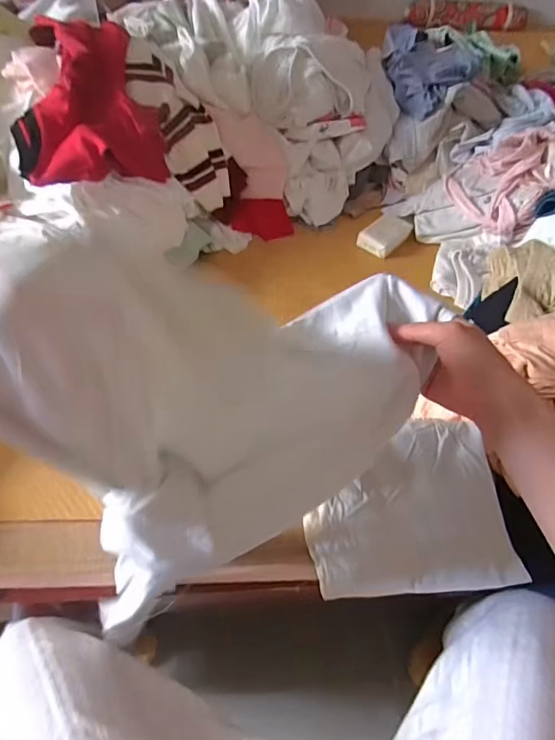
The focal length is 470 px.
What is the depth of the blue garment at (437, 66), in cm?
96.7
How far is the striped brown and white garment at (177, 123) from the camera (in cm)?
79.4
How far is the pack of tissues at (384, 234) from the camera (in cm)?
89.7
